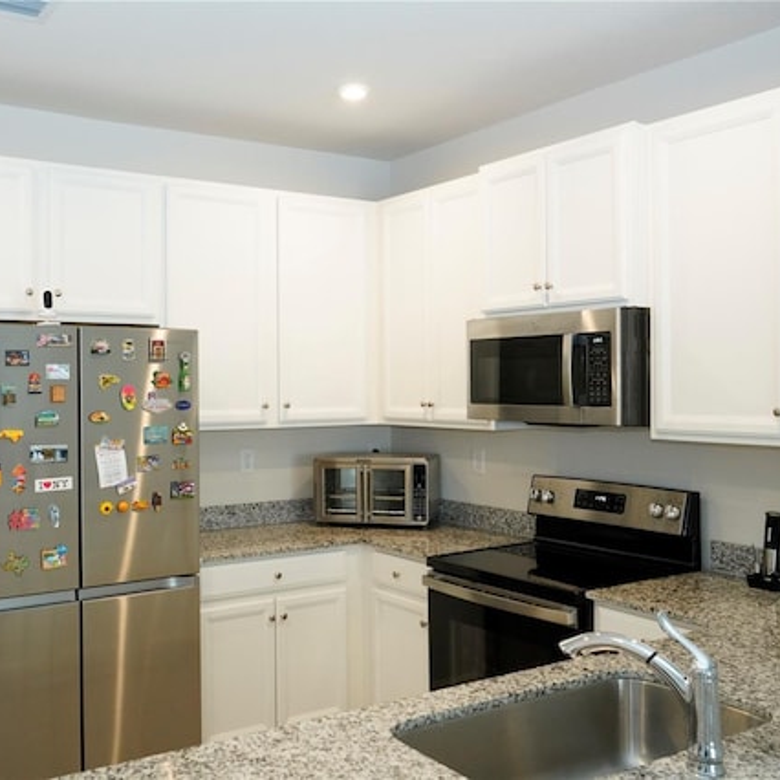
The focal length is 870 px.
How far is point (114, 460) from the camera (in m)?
2.980
